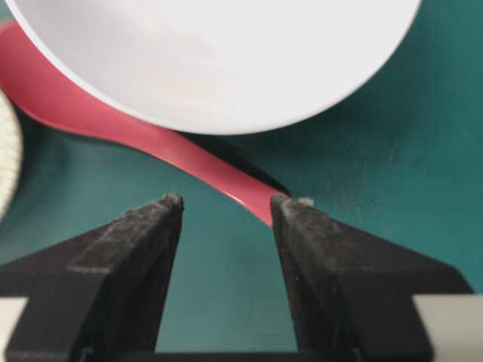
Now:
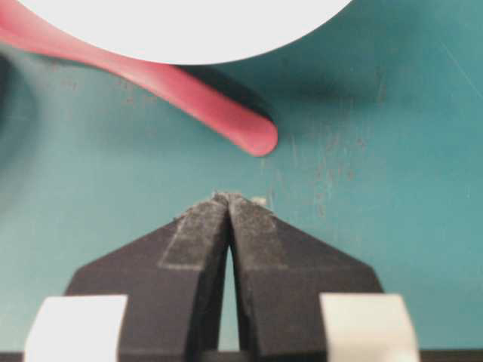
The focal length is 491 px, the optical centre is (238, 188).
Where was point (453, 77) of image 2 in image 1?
[460, 141]
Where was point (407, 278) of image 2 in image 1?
hidden
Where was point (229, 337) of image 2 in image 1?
out of view
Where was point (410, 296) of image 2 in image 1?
hidden
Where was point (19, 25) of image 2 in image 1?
[55, 87]
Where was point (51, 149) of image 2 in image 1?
[78, 204]
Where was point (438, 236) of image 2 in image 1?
hidden
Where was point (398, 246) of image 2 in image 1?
hidden
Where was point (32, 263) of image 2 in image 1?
hidden
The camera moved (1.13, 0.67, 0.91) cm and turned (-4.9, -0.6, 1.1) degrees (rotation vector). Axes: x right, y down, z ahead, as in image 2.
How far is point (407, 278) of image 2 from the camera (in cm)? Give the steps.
In image 1: hidden, so can't triangulate
Estimated depth ≈ 25.0 cm
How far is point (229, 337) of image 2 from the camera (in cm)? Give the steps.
In image 1: out of view, so can't triangulate
Estimated depth ≈ 23.7 cm
